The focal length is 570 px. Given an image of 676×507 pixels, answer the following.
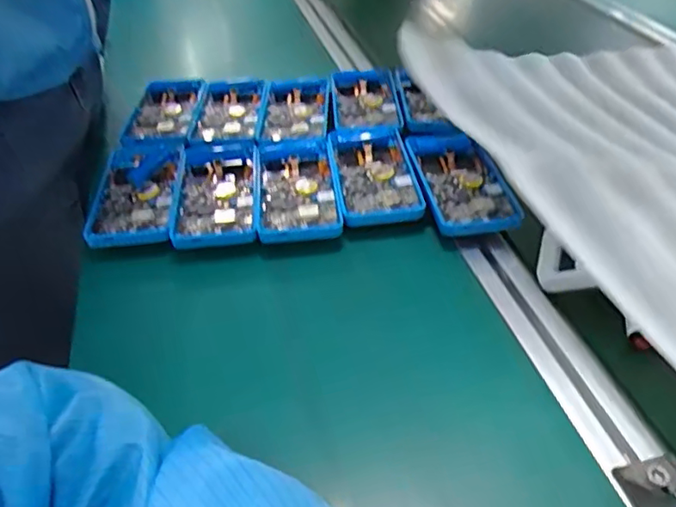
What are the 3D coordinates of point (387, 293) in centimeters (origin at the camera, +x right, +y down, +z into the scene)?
(4.1, 3.3, 47.1)

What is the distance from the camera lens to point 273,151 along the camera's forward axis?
0.549 meters

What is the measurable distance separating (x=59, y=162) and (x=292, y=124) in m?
0.240

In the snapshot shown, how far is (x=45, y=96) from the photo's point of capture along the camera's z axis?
1.681ft

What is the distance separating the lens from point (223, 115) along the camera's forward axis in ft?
2.018

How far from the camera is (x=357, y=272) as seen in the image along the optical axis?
0.465 m

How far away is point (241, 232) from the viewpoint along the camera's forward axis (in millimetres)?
466

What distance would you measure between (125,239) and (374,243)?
0.203 metres

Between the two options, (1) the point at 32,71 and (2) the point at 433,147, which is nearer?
(1) the point at 32,71

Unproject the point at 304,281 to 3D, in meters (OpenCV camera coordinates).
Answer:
(-0.027, 0.022, 0.461)

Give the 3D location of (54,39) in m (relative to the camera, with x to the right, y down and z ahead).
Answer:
(-0.245, -0.186, 0.496)

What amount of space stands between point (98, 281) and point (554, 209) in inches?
14.11

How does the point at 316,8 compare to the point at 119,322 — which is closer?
the point at 119,322

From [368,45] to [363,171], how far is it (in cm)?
104.6

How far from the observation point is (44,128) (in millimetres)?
540

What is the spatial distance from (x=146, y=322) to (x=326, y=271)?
0.145m

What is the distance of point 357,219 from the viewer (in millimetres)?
474

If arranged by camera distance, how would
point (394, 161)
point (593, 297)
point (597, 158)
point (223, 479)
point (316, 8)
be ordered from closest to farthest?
point (223, 479) → point (593, 297) → point (597, 158) → point (394, 161) → point (316, 8)

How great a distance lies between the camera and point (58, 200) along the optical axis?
1.939 ft

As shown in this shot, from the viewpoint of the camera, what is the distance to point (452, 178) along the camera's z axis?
508mm

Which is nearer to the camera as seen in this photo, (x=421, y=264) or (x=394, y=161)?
(x=421, y=264)

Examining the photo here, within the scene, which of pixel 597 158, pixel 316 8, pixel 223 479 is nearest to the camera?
pixel 223 479

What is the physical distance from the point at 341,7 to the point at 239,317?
1050 millimetres
